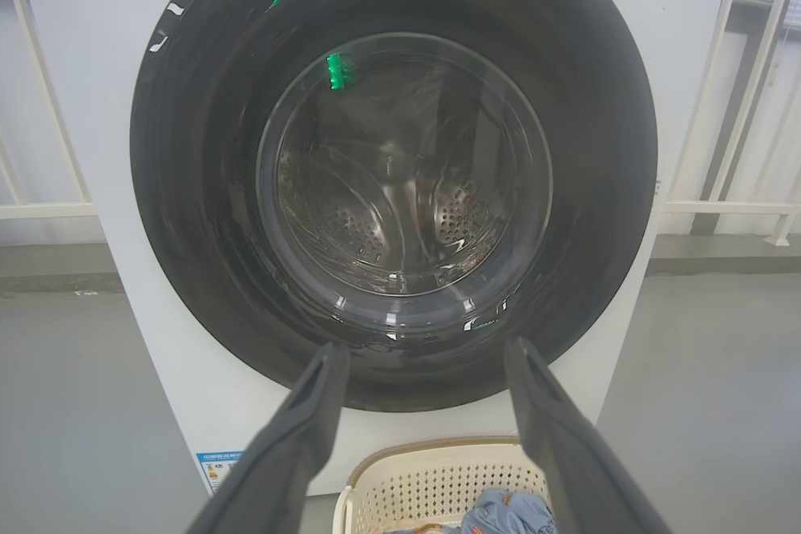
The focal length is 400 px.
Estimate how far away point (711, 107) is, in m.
1.126
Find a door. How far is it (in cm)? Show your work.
Location: (190, 200)
Edge pixels: (138, 206), (649, 206)
Size in the image = 649 − 138 = 511 px
Real size ≈ 45.5 cm
Depth = focal length × real size / size in the image = 400 × 45.5 / 511 = 35.6 cm
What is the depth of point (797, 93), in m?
1.057
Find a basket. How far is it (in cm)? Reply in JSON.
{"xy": [438, 481], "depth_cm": 54.4}
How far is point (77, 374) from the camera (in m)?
0.810
